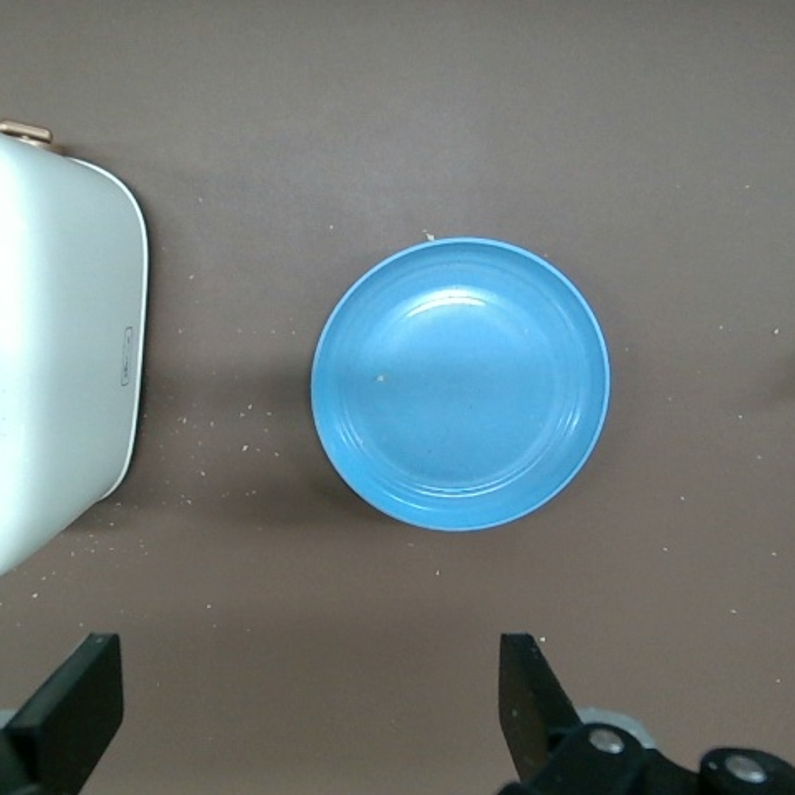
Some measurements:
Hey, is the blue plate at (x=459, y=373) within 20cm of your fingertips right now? Nope.
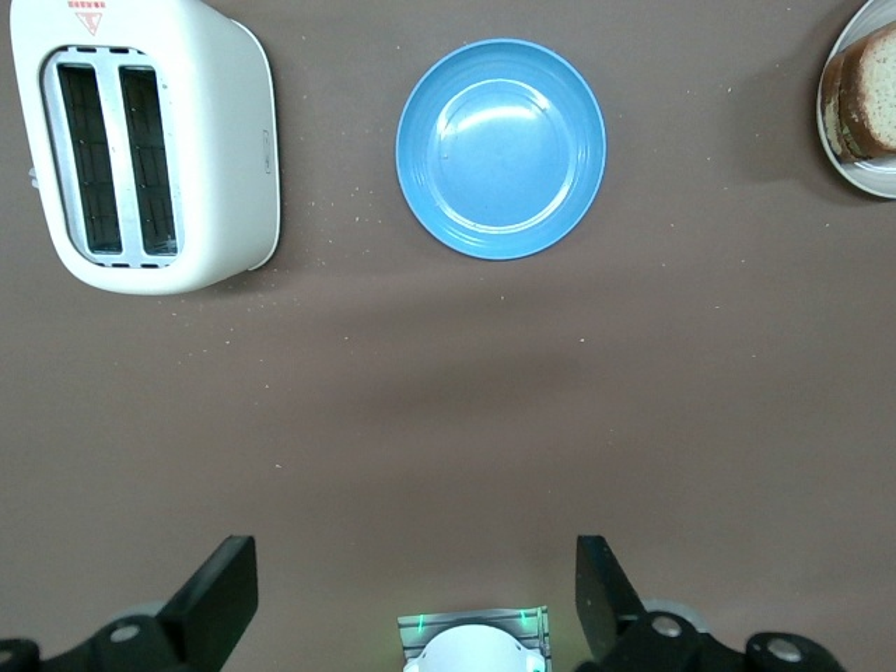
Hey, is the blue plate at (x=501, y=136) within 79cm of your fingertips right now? Yep.
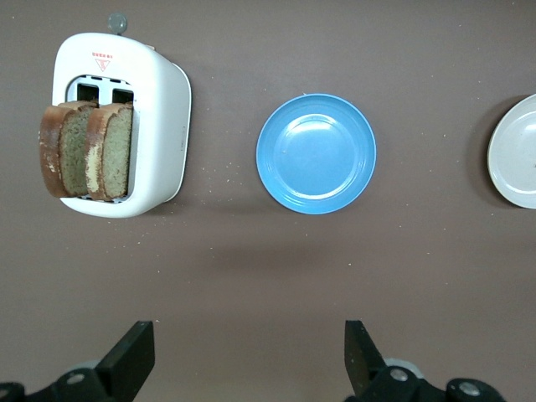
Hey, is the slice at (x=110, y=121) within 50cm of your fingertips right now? Yep.
